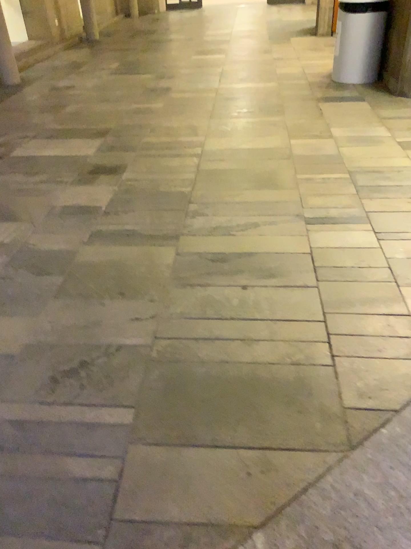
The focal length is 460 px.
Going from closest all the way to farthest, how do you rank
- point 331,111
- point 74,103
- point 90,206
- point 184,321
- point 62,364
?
point 62,364
point 184,321
point 90,206
point 331,111
point 74,103

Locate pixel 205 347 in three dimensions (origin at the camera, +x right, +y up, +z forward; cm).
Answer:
(0, -27, 155)

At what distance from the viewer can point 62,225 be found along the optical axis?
91.3 inches

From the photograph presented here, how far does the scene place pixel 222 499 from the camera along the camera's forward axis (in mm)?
1118

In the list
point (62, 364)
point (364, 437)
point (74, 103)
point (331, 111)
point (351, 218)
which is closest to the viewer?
point (364, 437)

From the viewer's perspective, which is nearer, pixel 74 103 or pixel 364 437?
pixel 364 437

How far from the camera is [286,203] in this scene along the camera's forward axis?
7.92 ft

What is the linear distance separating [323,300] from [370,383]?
1.37 ft

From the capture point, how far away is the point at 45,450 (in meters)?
1.25

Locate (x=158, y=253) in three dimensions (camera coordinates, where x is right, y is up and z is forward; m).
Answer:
(-0.21, 0.07, 2.06)

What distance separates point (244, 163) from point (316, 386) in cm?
183

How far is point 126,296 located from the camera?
180cm

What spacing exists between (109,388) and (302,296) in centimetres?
80

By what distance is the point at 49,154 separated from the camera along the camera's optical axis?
3.22 meters

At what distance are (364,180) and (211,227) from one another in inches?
39.5

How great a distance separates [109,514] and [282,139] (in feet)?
8.98

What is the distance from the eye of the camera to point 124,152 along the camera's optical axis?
3.17 meters

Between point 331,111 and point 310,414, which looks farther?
point 331,111

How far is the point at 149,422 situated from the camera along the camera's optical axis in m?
1.31

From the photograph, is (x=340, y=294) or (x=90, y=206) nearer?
(x=340, y=294)

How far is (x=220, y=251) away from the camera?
2053 millimetres

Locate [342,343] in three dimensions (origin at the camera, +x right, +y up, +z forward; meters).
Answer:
(0.46, -0.25, 1.53)

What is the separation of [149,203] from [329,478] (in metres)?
1.71
